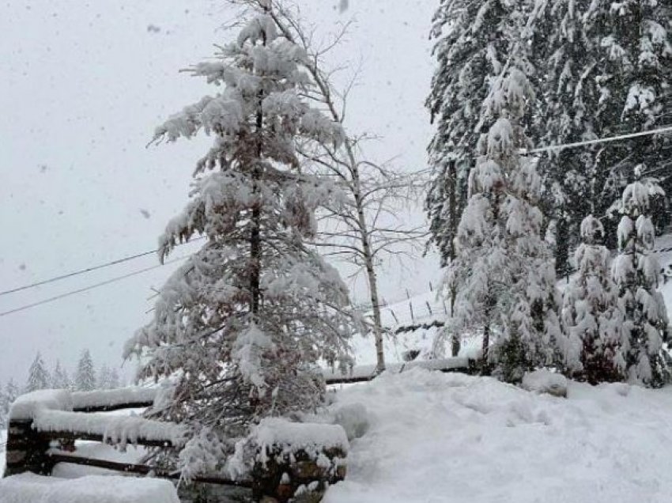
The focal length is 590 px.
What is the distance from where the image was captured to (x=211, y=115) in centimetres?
670

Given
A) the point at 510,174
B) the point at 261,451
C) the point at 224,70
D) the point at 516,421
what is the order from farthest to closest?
the point at 510,174, the point at 516,421, the point at 224,70, the point at 261,451

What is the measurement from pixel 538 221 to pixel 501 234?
82 cm

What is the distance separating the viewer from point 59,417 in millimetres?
6977

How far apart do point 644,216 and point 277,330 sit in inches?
397

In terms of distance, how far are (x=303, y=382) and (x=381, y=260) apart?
427 inches

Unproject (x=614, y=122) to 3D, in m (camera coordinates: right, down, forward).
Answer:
(11.36, -5.24, 24.17)

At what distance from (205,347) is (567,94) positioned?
75.8ft

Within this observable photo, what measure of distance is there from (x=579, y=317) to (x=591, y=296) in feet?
2.01

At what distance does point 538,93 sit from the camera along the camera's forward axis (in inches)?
998

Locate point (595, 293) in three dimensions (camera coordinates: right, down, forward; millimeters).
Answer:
(5742, 935, 13109)

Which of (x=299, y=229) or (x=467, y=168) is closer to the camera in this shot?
(x=299, y=229)

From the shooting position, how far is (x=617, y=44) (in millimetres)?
21656

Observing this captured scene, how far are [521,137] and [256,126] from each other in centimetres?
785

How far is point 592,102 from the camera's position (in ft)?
80.8

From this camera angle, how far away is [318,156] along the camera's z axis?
659 inches

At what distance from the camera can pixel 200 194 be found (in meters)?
6.96

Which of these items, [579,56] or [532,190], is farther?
[579,56]

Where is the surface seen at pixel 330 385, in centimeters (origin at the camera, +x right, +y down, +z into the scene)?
(-11, 256, 1134)

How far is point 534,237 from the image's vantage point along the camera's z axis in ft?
41.3

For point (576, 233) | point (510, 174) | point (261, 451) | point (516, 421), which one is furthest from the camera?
point (576, 233)

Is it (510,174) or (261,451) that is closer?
(261,451)

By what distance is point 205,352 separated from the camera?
6855mm
